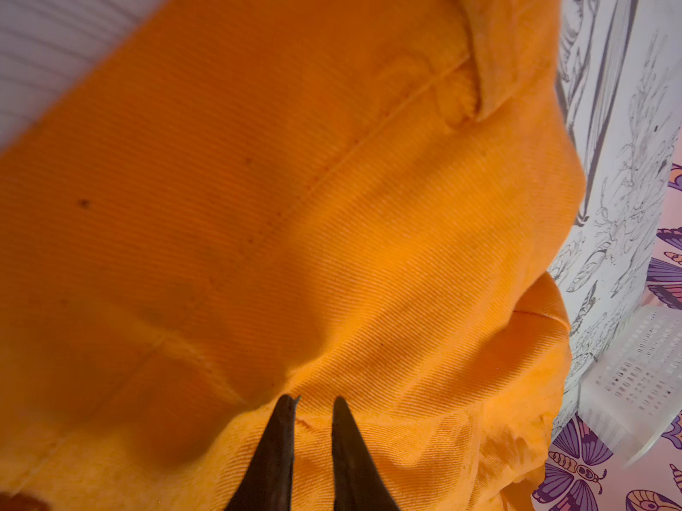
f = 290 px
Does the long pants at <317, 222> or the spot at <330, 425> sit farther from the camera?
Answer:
The farther one is the spot at <330, 425>.
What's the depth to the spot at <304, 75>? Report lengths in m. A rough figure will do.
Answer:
Looks like 0.06 meters.
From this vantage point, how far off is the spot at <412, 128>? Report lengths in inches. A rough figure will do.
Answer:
Close to 3 inches.
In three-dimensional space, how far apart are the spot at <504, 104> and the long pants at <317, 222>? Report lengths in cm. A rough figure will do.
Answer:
About 5 centimeters.
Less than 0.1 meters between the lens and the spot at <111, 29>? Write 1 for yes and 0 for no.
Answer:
1
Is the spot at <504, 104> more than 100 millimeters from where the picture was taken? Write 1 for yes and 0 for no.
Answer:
0
